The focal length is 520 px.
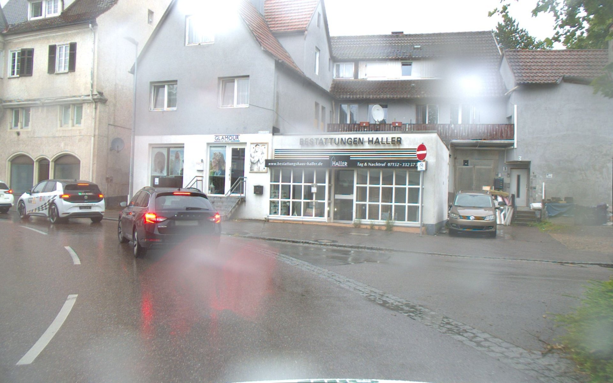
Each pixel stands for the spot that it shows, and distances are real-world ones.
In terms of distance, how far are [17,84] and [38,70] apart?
177 cm

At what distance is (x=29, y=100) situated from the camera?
28600mm

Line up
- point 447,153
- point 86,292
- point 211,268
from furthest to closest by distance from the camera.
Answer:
point 447,153 → point 211,268 → point 86,292

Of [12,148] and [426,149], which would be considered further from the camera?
[12,148]

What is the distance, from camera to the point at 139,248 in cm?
1100

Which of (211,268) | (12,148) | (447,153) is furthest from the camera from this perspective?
(12,148)

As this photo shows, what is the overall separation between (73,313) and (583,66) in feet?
97.0

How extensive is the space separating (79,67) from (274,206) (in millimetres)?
13413

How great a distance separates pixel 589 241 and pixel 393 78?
1603 cm

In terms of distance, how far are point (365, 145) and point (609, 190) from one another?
14954 mm

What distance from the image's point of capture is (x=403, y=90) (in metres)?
30.9

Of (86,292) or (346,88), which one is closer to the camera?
(86,292)

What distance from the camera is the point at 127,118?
28.9 meters

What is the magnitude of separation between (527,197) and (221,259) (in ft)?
77.0

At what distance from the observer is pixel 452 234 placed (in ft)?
67.0

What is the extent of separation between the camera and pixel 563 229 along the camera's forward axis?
23.3 m

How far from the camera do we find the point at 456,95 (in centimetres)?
2986

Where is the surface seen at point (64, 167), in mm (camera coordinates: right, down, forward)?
(-13495, -1082, 28215)

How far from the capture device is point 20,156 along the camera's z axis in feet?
96.5

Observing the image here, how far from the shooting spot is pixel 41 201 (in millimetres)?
19250

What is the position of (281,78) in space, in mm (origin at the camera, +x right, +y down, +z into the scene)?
(-1376, -4758, 23316)

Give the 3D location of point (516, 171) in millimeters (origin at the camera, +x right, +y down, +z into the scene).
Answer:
(11864, -910, 29832)

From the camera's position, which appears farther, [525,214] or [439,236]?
[525,214]
